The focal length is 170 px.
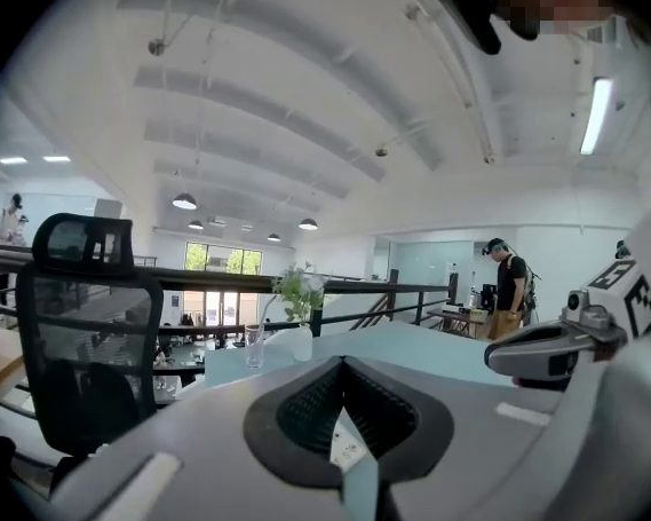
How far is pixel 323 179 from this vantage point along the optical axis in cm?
450.5

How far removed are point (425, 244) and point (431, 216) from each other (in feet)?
5.13

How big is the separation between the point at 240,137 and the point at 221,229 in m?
3.29

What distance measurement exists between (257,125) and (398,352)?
13.101 feet

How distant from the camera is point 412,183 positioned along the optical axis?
11.409 ft

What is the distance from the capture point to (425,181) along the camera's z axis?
324.7cm

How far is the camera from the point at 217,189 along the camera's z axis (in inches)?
177.41

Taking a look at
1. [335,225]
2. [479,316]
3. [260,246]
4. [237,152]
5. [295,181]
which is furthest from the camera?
[260,246]

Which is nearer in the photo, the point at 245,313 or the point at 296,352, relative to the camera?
the point at 296,352

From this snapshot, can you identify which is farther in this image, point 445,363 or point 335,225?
point 335,225

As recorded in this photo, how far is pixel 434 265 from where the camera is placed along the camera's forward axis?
164.59 inches

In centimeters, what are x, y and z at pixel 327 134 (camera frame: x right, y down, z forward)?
(0.7, -245.3, 298.2)

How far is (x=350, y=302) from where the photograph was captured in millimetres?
2831

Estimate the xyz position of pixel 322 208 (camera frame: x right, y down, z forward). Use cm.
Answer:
(-13.0, -176.8, 582.9)

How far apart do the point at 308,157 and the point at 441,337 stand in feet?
13.65

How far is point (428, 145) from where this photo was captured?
259.8 centimetres

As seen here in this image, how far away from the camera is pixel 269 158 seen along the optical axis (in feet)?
12.47

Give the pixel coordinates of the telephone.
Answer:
(344, 444)
